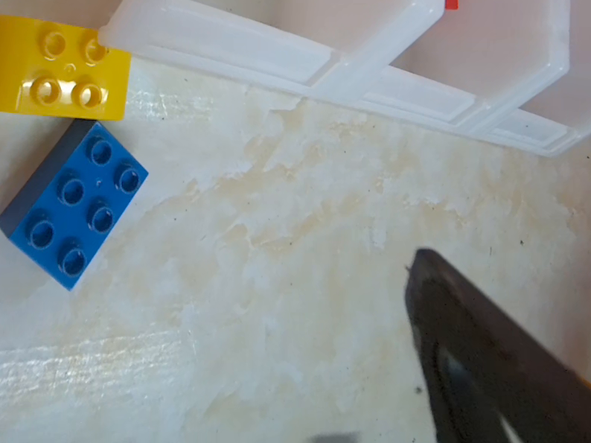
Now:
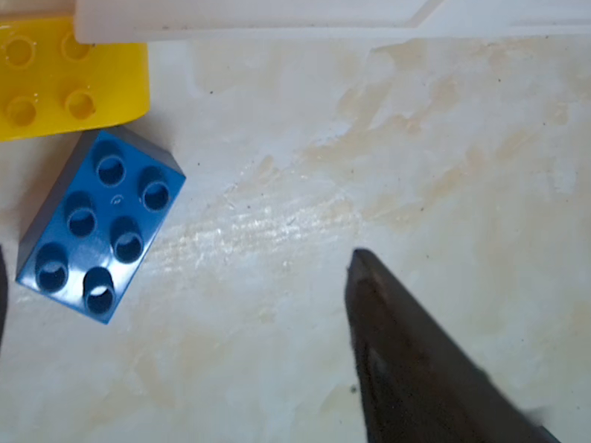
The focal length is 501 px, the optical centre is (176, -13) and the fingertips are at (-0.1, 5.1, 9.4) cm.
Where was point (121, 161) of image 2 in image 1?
[110, 147]
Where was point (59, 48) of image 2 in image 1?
[82, 48]
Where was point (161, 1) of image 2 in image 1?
[170, 26]
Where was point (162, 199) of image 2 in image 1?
[132, 185]
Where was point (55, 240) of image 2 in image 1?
[45, 207]
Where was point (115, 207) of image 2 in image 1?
[96, 187]
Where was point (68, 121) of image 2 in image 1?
[77, 108]
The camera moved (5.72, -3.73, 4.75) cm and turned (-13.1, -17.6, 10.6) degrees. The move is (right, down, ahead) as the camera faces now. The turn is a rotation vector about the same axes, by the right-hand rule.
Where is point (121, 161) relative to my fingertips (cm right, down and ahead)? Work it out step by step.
Same point in image 1: (110, 147)
Lens distortion: small
Without the rotation = (110, 147) rotated by (13.1, 17.6, -10.6) degrees = (284, 23)
Parallax in x = 284 - 121 = 163 px
Pixels from centre = 284 - 176 = 108 px
Depth = (focal length * move right - pixels from centre * move ahead) / parallax = (501 * 5.72 - 108 * 4.75) / 163 = (2865.72 - 513) / 163 = 2352.72 / 163 = 14.4 cm
Right of the camera ≈ -1.6 cm
Down from the camera ≈ 4.7 cm
From the fingertips = (right, down, depth) - fingertips = (-1.6, 4.7, 14.4) - (-0.1, 5.1, 9.4) = (-1.5, -0.4, 5.0) cm
Between the fingers? no
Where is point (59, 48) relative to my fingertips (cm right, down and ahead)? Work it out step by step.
Same point in image 1: (82, 48)
Lens distortion: small
Without the rotation = (82, 48) rotated by (13.1, 17.6, -10.6) degrees = (239, -66)
Parallax in x = 239 - 59 = 180 px
Pixels from centre = 239 - 176 = 63 px
Depth = (focal length * move right - pixels from centre * move ahead) / parallax = (501 * 5.72 - 63 * 4.75) / 180 = (2865.72 - 299.25) / 180 = 2566.47 / 180 = 14.3 cm
Right of the camera = (x - centre x) * depth / focal length = (59 - 176) * 14.3 / 501 = -3.3 cm
Down from the camera = (y - centre y) * depth / focal length = (48 - (-13)) * 14.3 / 501 = 1.7 cm
From the fingertips = (right, down, depth) - fingertips = (-3.3, 1.7, 14.3) - (-0.1, 5.1, 9.4) = (-3.2, -3.4, 4.9) cm
Between the fingers? no
